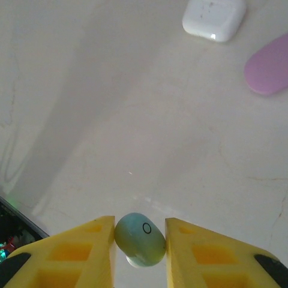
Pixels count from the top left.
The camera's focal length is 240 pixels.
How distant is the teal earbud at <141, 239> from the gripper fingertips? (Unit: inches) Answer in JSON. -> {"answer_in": 0.5}
